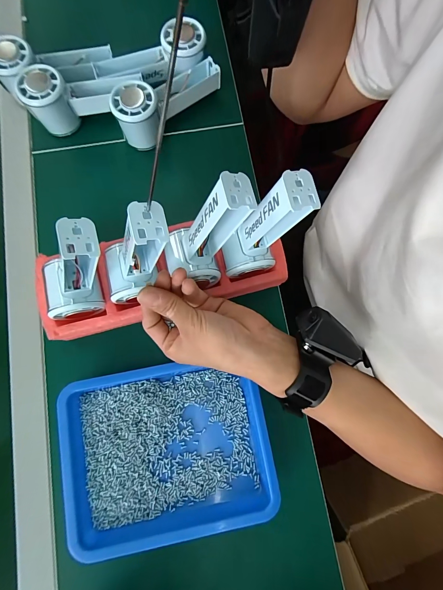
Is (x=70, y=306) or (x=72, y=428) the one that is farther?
(x=72, y=428)

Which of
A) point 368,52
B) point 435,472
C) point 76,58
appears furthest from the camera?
point 76,58

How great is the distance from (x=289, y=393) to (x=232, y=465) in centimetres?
12.9

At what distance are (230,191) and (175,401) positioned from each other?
24.0 centimetres

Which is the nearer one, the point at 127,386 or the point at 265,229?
the point at 265,229

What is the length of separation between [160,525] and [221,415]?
12.2 centimetres

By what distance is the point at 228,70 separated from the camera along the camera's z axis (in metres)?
0.377

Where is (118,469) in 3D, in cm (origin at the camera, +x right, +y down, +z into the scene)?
(-11.2, 19.1, 30.5)

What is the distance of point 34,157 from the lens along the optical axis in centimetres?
38.7

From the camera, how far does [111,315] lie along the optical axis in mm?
303

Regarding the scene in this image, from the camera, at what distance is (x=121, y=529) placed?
29.4 centimetres

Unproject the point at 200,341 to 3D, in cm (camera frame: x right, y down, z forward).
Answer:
(-1.9, 4.2, 25.0)

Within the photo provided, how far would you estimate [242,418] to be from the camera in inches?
12.72

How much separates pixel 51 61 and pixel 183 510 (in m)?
0.577

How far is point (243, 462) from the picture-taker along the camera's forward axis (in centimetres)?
31.5

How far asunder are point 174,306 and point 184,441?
0.555 feet

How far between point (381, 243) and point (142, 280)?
0.228 m

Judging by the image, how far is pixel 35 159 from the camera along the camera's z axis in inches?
15.28

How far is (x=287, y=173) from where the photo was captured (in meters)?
0.207

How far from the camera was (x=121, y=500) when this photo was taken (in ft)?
0.982

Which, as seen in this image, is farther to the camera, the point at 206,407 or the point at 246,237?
the point at 206,407

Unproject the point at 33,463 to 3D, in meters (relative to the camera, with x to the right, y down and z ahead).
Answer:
(-0.320, 0.288, 0.476)

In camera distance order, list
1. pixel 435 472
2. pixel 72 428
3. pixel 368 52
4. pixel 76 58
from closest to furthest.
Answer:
pixel 368 52 < pixel 435 472 < pixel 72 428 < pixel 76 58
